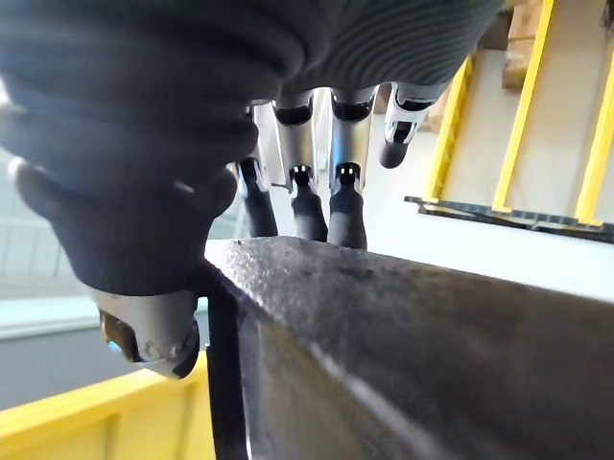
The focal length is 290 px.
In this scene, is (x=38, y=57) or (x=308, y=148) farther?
(x=308, y=148)

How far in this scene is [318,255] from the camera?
0.099 metres

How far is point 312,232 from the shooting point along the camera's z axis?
0.491ft

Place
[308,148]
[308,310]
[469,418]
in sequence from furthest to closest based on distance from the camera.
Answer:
[308,148], [308,310], [469,418]

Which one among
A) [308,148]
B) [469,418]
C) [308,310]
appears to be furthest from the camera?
[308,148]

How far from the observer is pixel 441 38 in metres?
0.062

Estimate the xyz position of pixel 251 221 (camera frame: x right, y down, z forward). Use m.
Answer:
(-0.027, -0.010, 0.162)

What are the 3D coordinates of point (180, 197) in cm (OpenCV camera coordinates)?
(-2.1, -0.8, 5.2)

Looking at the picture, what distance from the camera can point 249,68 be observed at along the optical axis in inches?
1.67

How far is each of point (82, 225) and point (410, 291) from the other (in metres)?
0.064

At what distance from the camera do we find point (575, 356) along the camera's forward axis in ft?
0.128

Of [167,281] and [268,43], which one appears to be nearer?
[268,43]

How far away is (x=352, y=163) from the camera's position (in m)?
0.147

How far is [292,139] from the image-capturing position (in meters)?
0.135

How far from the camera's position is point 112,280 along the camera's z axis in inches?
2.37

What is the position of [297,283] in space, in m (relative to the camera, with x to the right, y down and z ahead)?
(0.000, 0.010, 0.070)

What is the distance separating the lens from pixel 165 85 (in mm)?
38

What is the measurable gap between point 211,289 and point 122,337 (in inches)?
1.03

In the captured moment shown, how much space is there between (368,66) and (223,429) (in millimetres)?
102

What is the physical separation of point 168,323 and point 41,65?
57 millimetres

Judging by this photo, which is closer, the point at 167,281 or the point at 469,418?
the point at 469,418

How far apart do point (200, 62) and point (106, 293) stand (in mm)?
53

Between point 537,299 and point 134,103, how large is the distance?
2.88 inches
